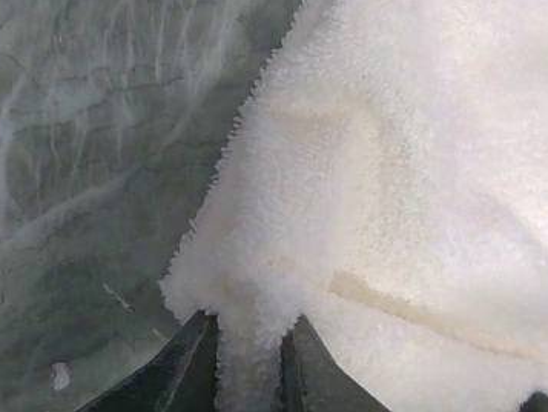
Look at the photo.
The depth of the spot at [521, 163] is 18.6 cm.
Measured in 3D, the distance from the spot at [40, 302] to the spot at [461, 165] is 10.8 cm.
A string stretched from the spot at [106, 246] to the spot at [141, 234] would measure 0.9 cm.
